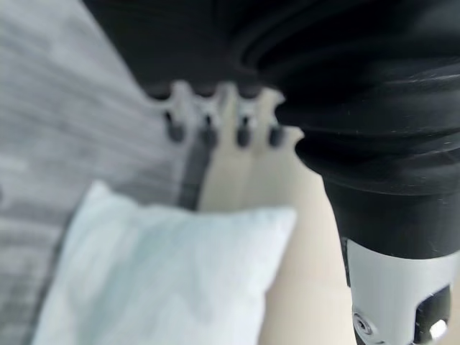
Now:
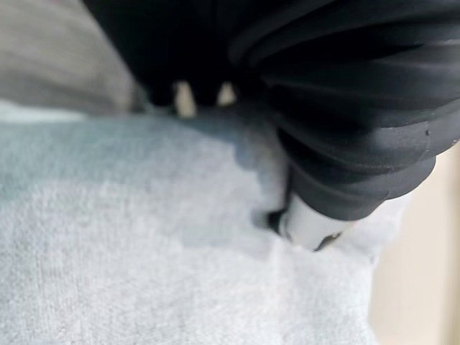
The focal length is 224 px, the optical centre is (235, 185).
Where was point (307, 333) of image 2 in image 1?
out of view
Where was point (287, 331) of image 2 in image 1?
out of view
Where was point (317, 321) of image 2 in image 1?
out of view
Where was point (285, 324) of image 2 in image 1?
out of view
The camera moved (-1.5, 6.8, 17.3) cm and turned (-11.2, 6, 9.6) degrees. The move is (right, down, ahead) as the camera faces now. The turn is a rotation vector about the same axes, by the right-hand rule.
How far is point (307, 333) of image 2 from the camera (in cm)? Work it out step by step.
Same point in image 1: out of view, so can't triangulate
Estimated depth ≈ 10.4 cm
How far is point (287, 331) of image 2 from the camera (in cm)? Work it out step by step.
Same point in image 1: out of view, so can't triangulate
Estimated depth ≈ 10.3 cm
